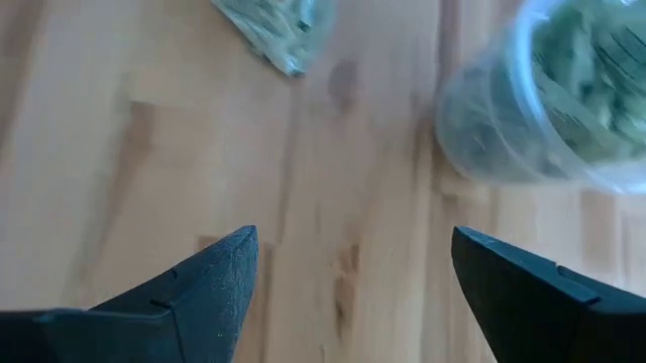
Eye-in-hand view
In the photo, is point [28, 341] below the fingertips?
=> Yes.
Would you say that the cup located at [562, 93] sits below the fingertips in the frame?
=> No.
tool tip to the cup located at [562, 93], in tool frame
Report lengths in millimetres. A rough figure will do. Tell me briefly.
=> Estimate: 107 mm right, 41 mm up and 73 mm forward.
